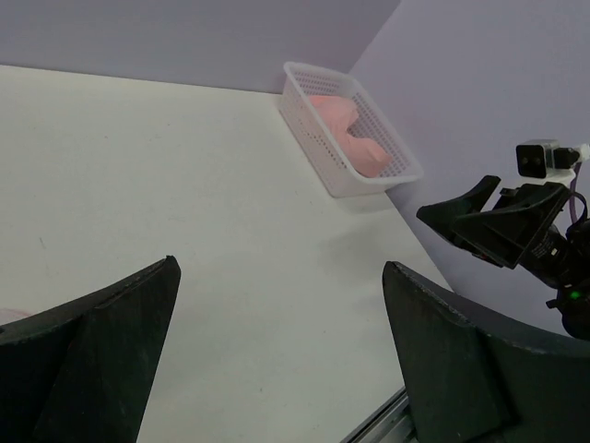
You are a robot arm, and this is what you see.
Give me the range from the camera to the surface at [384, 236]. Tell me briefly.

The surface at [384, 236] sits 80.7 cm from the camera.

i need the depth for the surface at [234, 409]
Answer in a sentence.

The camera is separated from the surface at [234, 409] by 44.0 cm.

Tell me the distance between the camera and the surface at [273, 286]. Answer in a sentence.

In this image, the depth of the surface at [273, 286] is roughly 57.3 cm.

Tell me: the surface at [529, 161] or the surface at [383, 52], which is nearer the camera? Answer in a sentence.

When the surface at [529, 161] and the surface at [383, 52] are compared by distance to the camera, the closer is the surface at [529, 161].

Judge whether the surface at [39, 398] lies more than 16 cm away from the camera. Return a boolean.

False

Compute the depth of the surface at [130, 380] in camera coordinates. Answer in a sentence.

The distance from the camera to the surface at [130, 380] is 10.7 cm.

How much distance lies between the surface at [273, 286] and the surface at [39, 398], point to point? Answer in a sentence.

The Euclidean distance from the surface at [273, 286] to the surface at [39, 398] measures 50.8 cm.

